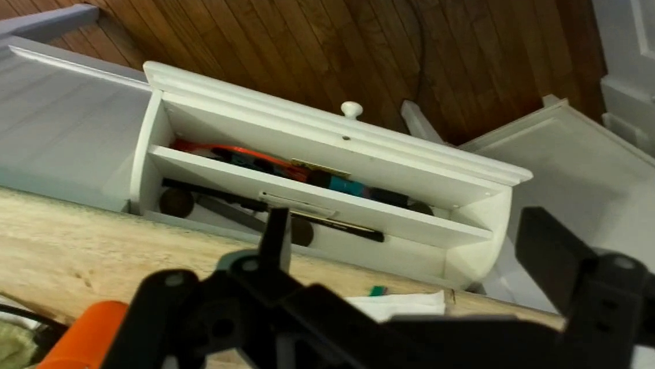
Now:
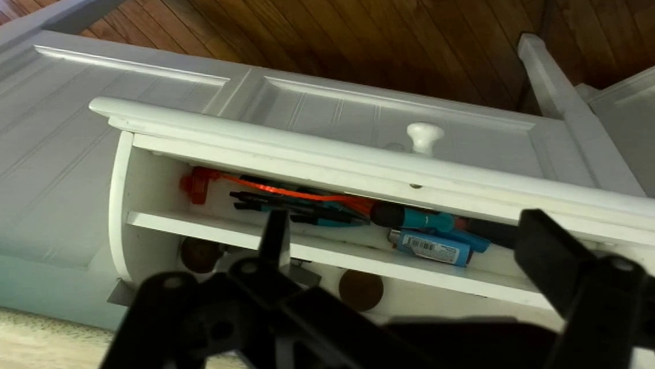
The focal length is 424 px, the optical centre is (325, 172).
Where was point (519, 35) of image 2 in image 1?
[401, 100]
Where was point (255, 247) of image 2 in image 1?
[239, 174]
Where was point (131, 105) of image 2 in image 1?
[169, 68]
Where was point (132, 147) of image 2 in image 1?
[161, 100]
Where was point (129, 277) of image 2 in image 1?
[137, 197]
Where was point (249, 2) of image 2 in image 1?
[187, 48]
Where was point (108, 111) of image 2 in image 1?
[156, 69]
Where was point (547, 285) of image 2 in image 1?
on the gripper
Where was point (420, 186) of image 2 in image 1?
[349, 138]
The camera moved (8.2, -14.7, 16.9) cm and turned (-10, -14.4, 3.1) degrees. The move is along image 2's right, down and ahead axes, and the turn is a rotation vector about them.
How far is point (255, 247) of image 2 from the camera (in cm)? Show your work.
Match in image 1: (239, 174)
Lens distortion: small
Without the rotation = (239, 174) rotated by (10, 14.4, -3.1) degrees = (345, 101)
Disparity in y = 101 - 247 = -146 px
Pixels from centre = 101 - 172 = -71 px
Depth = (focal length * move down - pixels from centre * move ahead) / disparity = (424 * (-14.7) - (-71) * 16.9) / (-146) = (-6232.8 - (-1199.9)) / (-146) = -5032.9 / (-146) = 34.5 cm
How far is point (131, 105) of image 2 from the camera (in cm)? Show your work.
Match in image 1: (169, 68)
Lens distortion: small
Without the rotation = (169, 68) rotated by (10, 14.4, -3.1) degrees = (270, 0)
Disparity in x = 270 - 131 = 139 px
Pixels from centre = 270 - 325 = -55 px
Depth = (focal length * move right - pixels from centre * move ahead) / disparity = (424 * 8.2 - (-55) * 16.9) / 139 = (3476.8 - (-929.5)) / 139 = 4406.3 / 139 = 31.7 cm
